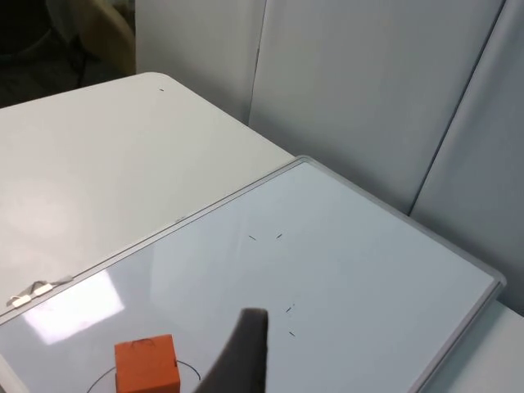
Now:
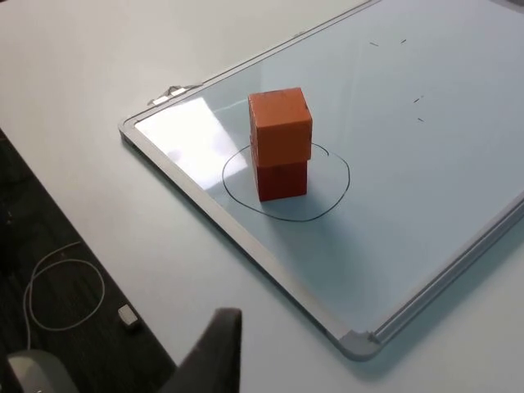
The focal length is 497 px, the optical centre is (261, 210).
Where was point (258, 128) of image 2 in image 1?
[120, 391]
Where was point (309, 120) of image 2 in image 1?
[177, 382]
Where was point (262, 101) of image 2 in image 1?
[128, 355]
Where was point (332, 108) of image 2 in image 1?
[207, 315]
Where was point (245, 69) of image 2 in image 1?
[121, 260]
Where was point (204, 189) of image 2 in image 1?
out of view
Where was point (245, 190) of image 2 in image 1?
out of view
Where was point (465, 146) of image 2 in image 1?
[332, 367]
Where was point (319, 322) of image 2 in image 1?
out of view
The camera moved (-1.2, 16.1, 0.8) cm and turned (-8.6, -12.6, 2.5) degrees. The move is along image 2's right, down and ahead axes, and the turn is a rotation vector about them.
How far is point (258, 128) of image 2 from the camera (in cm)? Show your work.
Same point in image 1: (120, 391)
Lens distortion: small
Corrected for the turn = (120, 391) rotated by (8.6, 12.6, -2.5) degrees = (242, 309)
Shift in y = 309 - 128 = 181 px
Pixels from centre = 309 - 210 = 99 px
Depth = (focal length × move down - pixels from centre × move ahead) / shift = (497 × 16.1 - 99 × 0.8) / 181 = (8001.7 - 79.2) / 181 = 7922.5 / 181 = 43.8 cm
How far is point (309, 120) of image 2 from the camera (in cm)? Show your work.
Same point in image 1: (177, 382)
Lens distortion: small
Corrected for the turn = (177, 382) rotated by (8.6, 12.6, -2.5) degrees = (294, 301)
Shift in y = 301 - 120 = 181 px
Pixels from centre = 301 - 210 = 91 px
Depth = (focal length × move down - pixels from centre × move ahead) / shift = (497 × 16.1 - 91 × 0.8) / 181 = (8001.7 - 72.8) / 181 = 7928.9 / 181 = 43.8 cm
